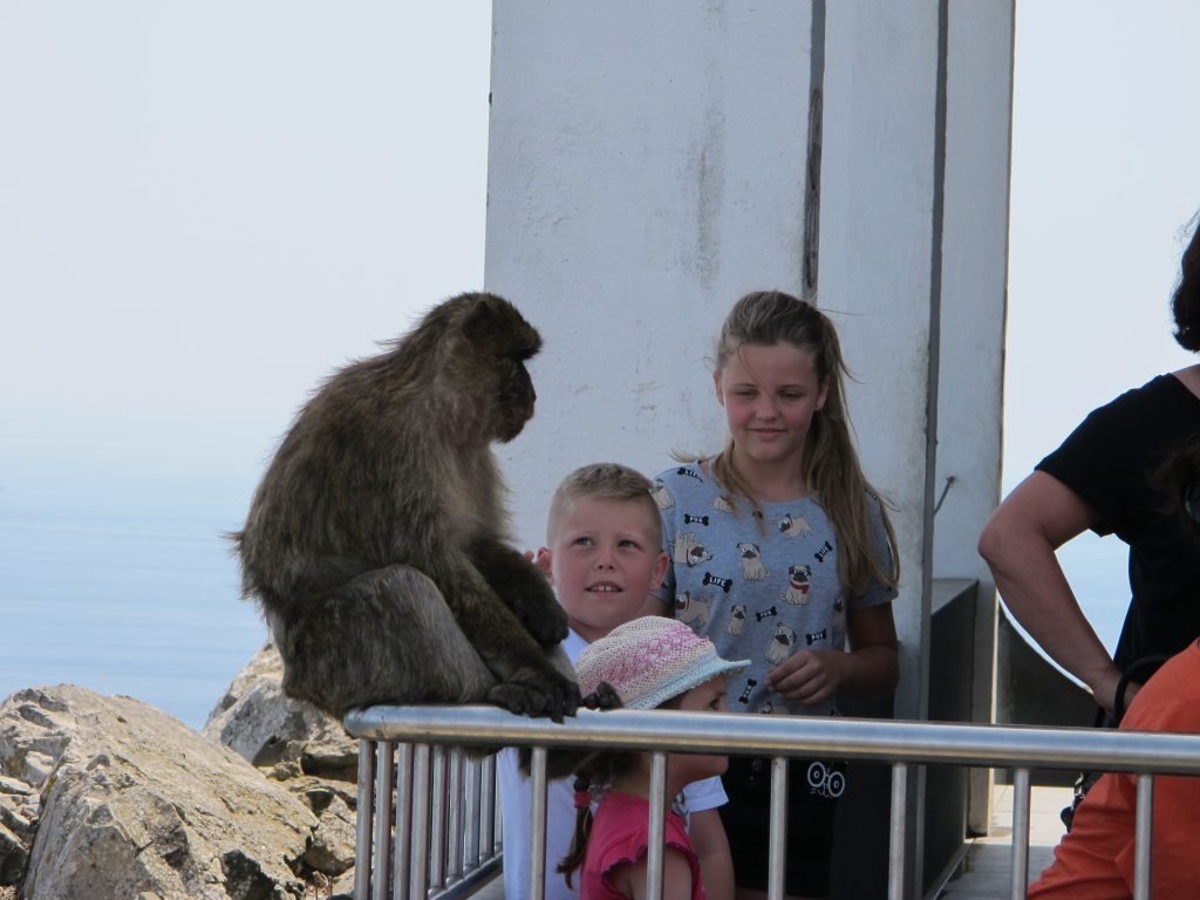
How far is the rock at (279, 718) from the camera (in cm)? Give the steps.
Edges: (249, 659), (354, 782)
Real size ~ 22.0 cm
Size in the image = sqrt((354 - 249)**2 + (782 - 659)**2) = 162 px
Focal length ~ 6190 px
Distance = focal length * real size / size in the image = 6190 * 22.0 / 162 = 840.6 cm
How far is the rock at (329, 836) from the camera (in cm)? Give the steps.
Edges: (346, 803), (319, 873)
Real size ~ 9.5 cm
Size in the image = sqrt((346 - 319)**2 + (873 - 803)**2) = 75 px
Distance = focal length * real size / size in the image = 6190 * 9.5 / 75 = 784.1 cm
